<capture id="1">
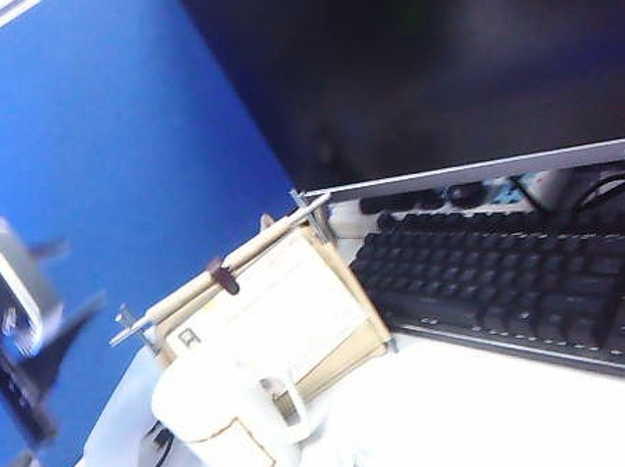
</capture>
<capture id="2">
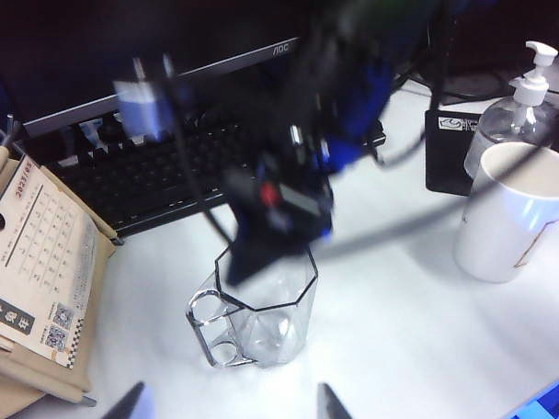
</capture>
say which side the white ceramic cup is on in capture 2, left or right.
right
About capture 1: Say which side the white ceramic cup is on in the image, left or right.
left
